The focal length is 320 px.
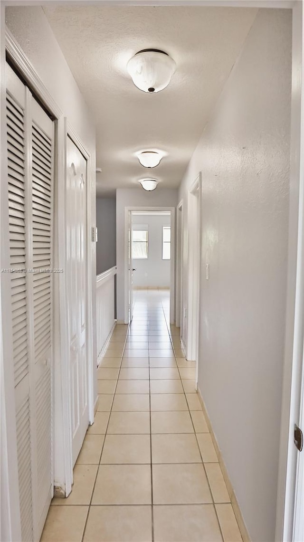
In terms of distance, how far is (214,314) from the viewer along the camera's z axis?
2.31m

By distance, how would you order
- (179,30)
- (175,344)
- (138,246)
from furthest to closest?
1. (138,246)
2. (175,344)
3. (179,30)

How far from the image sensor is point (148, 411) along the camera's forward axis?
2727mm

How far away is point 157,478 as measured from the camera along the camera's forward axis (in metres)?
1.95

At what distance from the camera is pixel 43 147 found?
4.92 feet

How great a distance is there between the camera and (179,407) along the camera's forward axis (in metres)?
2.79

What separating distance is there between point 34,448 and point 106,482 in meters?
0.76

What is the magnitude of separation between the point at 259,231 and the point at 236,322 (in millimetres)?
565

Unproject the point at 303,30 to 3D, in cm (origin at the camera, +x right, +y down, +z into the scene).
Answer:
(38, -61, 81)

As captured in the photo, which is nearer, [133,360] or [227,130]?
[227,130]

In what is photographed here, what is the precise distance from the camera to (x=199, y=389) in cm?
295

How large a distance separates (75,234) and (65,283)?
380 millimetres

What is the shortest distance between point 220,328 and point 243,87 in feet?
4.59

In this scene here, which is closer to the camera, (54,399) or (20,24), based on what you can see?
(20,24)

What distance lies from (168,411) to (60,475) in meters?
1.17

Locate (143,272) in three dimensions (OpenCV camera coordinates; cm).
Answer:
(-28, 5, 1034)

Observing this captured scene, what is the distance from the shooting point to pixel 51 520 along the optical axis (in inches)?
64.2

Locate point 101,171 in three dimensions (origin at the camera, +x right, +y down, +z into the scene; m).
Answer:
(-0.69, -1.37, 4.41)

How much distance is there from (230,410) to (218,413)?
1.13 ft

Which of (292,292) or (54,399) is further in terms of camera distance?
(54,399)

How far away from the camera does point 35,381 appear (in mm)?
1407

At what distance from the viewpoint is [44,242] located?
158 cm

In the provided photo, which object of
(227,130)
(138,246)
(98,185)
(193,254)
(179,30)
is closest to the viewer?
(179,30)
